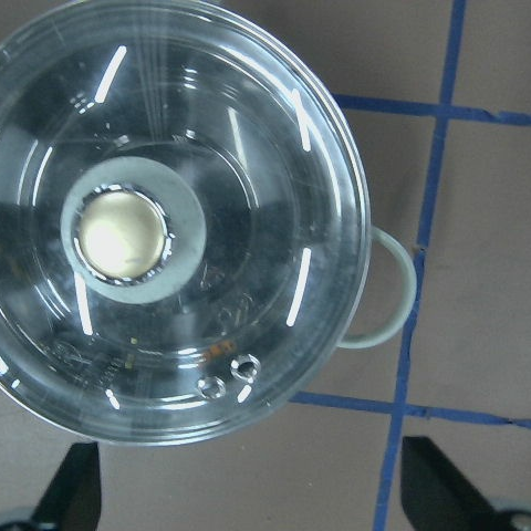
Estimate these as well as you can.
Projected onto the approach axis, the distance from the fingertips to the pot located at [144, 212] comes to 0.065 m.
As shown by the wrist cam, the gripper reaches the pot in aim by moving up.
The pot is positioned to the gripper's left.
